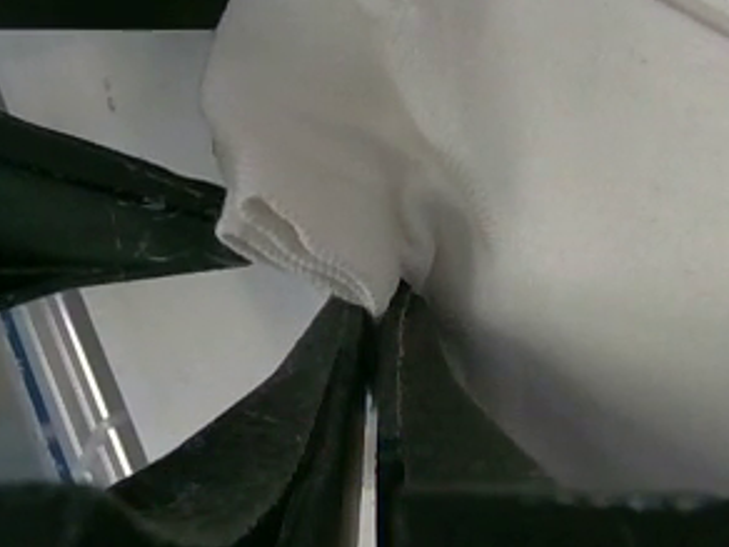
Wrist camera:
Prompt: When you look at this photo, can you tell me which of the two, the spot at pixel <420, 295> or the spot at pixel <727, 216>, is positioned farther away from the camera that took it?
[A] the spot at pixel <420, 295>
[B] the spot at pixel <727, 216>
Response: A

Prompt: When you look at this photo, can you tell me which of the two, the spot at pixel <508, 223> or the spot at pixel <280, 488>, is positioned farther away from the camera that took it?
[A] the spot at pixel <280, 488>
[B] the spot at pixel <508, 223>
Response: B

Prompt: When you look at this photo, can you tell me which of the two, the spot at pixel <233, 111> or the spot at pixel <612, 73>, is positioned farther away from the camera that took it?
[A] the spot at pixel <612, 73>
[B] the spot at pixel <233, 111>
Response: B

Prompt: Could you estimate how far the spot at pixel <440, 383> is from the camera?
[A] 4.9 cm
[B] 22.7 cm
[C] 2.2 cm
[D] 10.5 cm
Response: D

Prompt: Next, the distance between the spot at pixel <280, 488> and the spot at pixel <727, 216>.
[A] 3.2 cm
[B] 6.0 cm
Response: B

